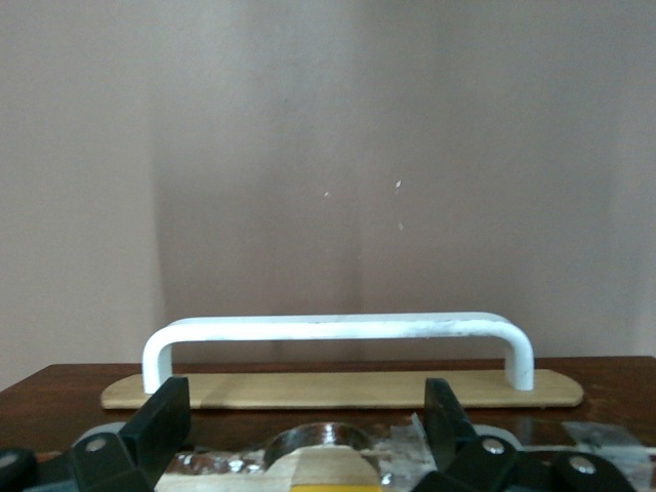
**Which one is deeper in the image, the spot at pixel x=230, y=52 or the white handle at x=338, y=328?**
spot at pixel x=230, y=52

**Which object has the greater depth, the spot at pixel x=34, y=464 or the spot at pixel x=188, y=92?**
spot at pixel x=188, y=92

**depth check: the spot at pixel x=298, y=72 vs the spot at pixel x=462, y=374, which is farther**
spot at pixel x=298, y=72

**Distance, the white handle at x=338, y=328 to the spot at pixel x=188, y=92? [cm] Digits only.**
22.0

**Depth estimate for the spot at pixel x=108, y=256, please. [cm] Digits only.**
32.9

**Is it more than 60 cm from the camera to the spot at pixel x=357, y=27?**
no

